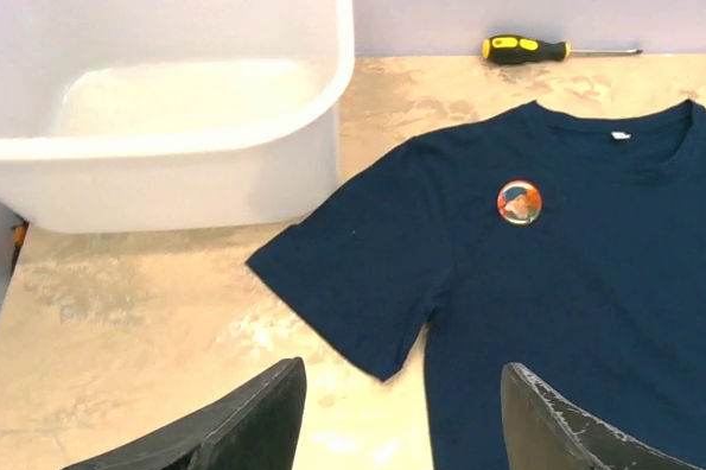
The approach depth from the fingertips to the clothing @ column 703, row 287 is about 9.4 inches.
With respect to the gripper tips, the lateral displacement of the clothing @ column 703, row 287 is 10.5 inches to the right.
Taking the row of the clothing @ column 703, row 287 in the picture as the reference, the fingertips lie below it.
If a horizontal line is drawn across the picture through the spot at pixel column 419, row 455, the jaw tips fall above it.
